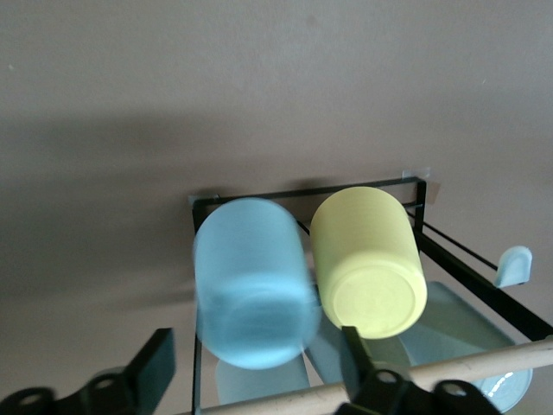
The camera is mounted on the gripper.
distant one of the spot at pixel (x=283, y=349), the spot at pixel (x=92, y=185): the spot at pixel (x=92, y=185)
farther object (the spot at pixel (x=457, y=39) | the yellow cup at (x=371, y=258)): the spot at pixel (x=457, y=39)
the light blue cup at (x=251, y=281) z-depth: 158 millimeters
